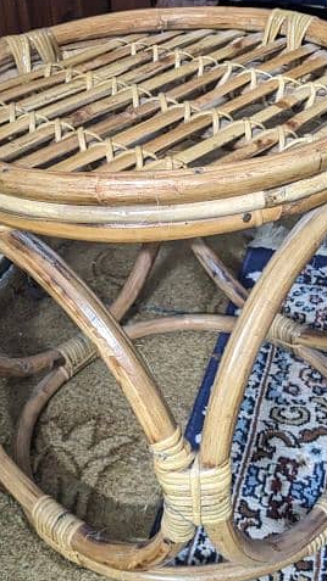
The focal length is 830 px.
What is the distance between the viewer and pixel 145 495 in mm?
790

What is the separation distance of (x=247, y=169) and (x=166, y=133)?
5.4 inches

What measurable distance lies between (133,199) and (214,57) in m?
0.29

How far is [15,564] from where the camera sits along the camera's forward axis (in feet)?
2.41

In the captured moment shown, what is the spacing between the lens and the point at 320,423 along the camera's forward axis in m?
0.85

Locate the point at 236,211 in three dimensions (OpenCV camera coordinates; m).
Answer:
(0.05, -0.05, 0.54)

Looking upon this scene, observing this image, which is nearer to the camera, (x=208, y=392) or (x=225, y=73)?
(x=225, y=73)

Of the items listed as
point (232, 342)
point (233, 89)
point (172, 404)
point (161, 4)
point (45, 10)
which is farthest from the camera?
point (161, 4)

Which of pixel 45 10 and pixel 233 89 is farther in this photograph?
pixel 45 10

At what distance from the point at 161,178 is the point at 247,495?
0.37 m

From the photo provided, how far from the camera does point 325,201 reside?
574mm

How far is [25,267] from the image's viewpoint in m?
0.59

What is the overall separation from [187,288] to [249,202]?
21.0 inches

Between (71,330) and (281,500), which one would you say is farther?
(71,330)

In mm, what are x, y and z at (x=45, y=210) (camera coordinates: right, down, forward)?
(-77, -53, 546)

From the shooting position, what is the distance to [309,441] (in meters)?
0.83

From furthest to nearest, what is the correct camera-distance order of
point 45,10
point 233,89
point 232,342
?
point 45,10, point 233,89, point 232,342

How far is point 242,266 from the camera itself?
1088 mm

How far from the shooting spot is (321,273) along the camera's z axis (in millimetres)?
1060

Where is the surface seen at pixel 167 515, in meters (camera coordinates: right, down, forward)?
(0.00, 0.16, 0.59)

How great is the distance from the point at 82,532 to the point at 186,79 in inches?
16.2

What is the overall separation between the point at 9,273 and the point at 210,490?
60 cm

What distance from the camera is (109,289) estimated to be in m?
1.07
